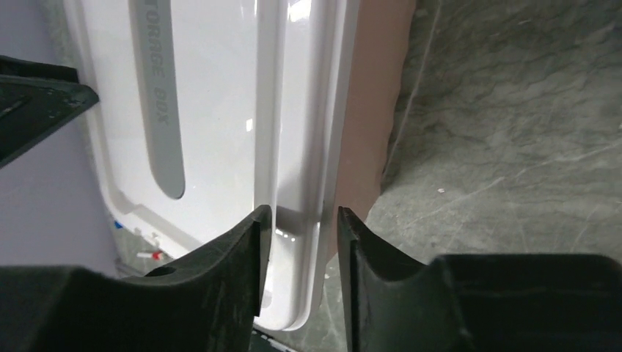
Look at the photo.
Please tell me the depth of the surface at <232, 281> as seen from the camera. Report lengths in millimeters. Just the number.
89
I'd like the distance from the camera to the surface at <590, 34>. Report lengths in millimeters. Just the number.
183
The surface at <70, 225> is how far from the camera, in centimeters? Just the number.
66.7
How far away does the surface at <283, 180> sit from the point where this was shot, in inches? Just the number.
5.7
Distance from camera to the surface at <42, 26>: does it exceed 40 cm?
Yes
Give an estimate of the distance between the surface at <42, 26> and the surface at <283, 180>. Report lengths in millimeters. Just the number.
755
